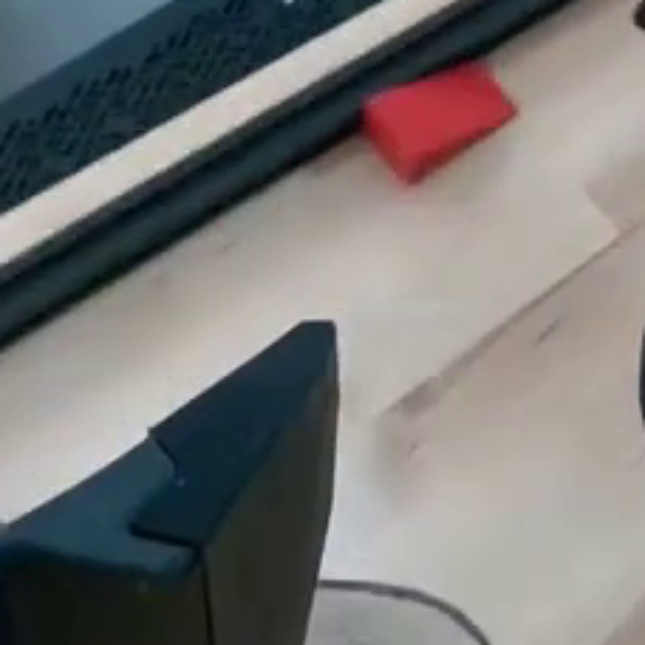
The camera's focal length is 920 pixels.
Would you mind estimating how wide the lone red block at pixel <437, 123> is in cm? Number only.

3.2

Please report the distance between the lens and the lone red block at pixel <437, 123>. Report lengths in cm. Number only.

35.3

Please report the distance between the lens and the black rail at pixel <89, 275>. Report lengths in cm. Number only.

32.0

